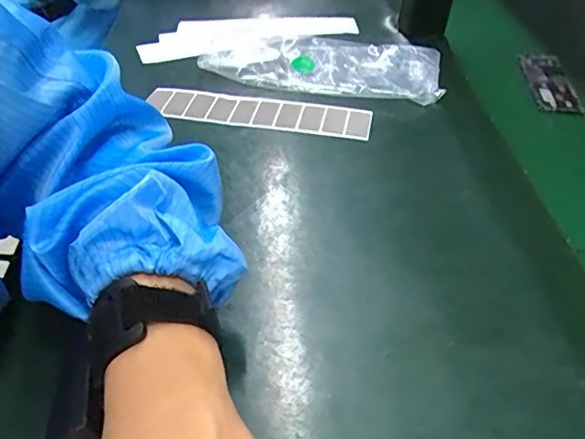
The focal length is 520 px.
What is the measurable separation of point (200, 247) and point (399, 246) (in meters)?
0.186

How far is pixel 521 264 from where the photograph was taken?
37.4 centimetres

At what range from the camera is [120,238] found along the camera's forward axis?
0.257m

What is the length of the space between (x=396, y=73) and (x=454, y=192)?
0.554 ft

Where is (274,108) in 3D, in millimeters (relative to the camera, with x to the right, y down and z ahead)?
(-18, -106, 501)

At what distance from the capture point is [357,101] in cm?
50.5

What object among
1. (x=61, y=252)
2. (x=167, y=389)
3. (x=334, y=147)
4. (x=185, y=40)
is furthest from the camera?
(x=185, y=40)

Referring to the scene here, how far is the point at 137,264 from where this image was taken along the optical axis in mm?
249

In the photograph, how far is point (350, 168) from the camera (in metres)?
0.449

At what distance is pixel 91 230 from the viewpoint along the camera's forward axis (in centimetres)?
25.4

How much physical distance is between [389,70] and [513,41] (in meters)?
0.178

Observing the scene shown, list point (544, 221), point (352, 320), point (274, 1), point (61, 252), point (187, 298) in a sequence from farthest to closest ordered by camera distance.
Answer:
point (274, 1), point (544, 221), point (352, 320), point (61, 252), point (187, 298)

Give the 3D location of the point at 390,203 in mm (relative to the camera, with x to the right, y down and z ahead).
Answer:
(81, -13, 429)

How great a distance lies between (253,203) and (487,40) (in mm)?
431

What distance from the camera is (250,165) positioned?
16.95 inches

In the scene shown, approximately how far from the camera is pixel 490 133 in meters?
0.487

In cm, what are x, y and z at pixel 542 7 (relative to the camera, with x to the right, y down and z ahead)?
(49.2, -41.7, 102.7)

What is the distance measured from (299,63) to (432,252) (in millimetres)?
266

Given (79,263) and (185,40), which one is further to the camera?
(185,40)

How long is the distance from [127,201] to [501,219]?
29.2cm

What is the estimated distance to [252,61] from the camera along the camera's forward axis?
55.1 cm

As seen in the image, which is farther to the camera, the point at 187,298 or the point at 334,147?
the point at 334,147

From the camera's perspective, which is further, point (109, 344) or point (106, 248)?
point (106, 248)
